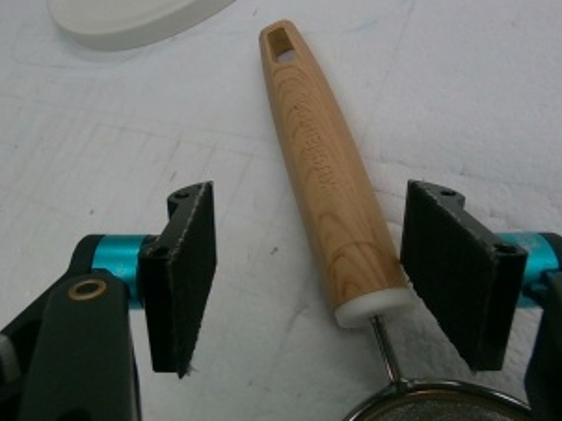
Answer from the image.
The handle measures 2.2cm across.
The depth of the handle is 10.5cm.
